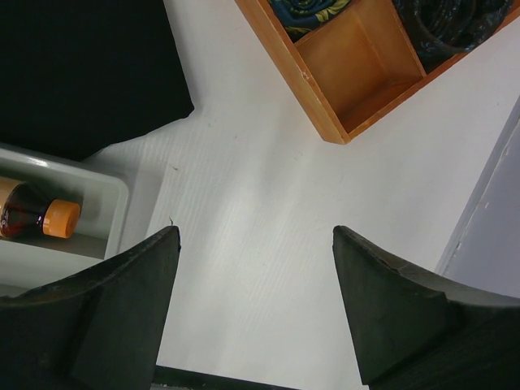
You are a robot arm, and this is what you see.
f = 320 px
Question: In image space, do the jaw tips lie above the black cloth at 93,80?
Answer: No.

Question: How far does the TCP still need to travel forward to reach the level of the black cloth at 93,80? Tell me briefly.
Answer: 13.2 centimeters or so.

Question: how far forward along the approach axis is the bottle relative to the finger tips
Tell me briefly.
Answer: Approx. 5.5 centimeters.

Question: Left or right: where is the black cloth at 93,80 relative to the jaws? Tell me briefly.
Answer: Left!

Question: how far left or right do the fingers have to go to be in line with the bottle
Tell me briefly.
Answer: About 16.9 centimeters to the left, I think.

